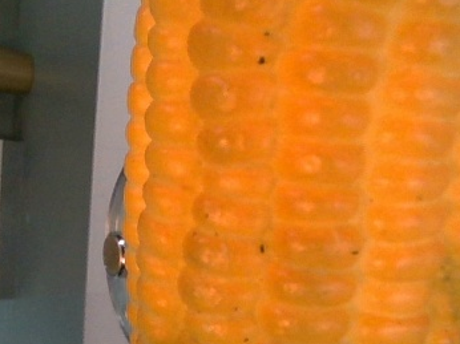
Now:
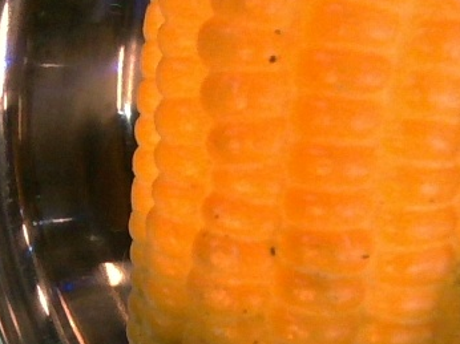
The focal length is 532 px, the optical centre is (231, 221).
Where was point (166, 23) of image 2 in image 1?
moved
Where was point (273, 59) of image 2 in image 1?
moved
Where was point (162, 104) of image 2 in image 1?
moved
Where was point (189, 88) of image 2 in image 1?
moved
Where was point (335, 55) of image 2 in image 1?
moved
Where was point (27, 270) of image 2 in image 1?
out of view
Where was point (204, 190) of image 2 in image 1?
moved
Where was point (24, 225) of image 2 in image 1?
out of view
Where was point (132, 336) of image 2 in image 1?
on the gripper
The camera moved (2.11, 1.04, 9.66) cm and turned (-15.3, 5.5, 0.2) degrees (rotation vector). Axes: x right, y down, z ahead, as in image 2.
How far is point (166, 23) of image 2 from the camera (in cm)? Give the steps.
Match in image 1: it moved, so can't triangulate
Estimated depth ~ 6.2 cm
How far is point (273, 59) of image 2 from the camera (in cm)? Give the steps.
Match in image 1: it moved, so can't triangulate
Estimated depth ~ 5.7 cm
